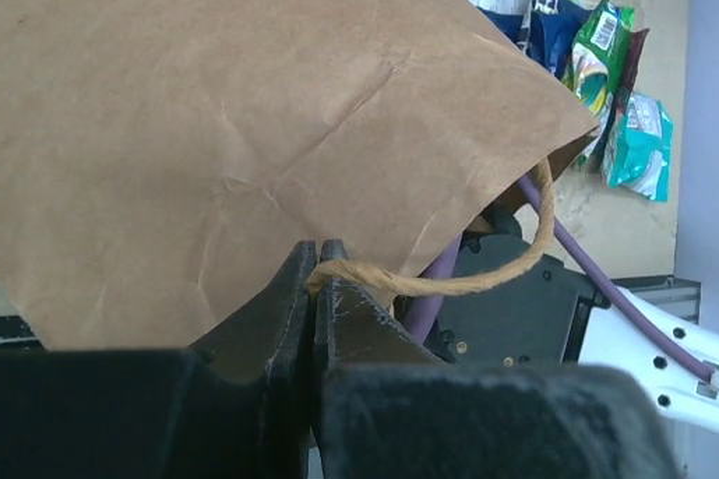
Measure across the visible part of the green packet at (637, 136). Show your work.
Physical size ≈ 12.0 cm
Edges: (634, 190), (641, 94)
Size in pixels = √((641 - 634)² + (190 - 94)²) = 96 px
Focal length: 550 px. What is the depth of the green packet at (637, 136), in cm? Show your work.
Depth = focal length × physical size / size in pixels = 550 × 12.0 / 96 = 68.8 cm
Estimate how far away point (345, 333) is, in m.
0.084
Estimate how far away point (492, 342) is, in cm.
24.8
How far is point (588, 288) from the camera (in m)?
0.277
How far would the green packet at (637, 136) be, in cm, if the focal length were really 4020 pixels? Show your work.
Depth = focal length × physical size / size in pixels = 4020 × 12.0 / 96 = 502.5 cm
